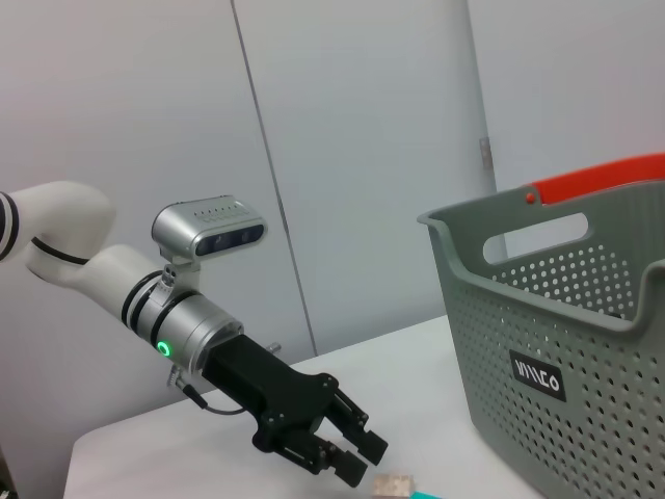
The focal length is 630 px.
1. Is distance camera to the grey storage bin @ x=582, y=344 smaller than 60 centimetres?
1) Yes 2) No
1
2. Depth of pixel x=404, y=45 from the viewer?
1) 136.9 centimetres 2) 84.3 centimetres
2
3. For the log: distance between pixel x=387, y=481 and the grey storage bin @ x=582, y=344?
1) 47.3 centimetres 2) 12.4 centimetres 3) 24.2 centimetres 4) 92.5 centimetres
3
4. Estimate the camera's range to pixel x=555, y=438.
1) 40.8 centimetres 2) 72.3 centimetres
1
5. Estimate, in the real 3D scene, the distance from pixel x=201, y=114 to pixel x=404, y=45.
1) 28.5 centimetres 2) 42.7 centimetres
1
